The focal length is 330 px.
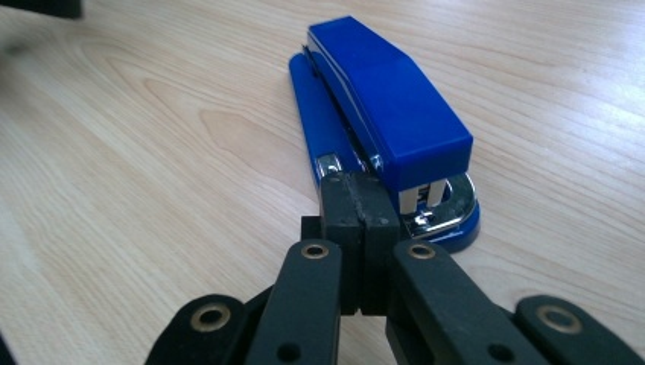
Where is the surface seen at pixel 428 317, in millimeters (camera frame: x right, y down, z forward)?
(18, 23, 55)

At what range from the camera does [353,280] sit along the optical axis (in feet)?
0.262

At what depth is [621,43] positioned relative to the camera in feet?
0.587

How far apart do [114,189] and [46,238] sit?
0.036m

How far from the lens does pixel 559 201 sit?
131mm

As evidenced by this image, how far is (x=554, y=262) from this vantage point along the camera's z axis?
0.118 metres

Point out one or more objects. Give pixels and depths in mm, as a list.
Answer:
- stapler [381, 98]: 95 mm

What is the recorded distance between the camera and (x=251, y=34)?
23.1 cm

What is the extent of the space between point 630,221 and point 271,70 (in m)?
0.187

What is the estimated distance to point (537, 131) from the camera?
6.00 inches

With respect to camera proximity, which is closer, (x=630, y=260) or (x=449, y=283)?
(x=449, y=283)

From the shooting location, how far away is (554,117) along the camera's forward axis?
15.6 cm

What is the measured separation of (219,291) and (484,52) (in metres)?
0.187

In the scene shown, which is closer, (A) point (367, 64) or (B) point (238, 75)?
(A) point (367, 64)

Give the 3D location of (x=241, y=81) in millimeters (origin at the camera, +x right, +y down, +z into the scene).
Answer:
(-49, -62, 202)

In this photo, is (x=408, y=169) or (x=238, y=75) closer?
(x=408, y=169)

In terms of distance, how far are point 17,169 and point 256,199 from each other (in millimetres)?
144

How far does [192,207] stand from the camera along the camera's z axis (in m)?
0.152
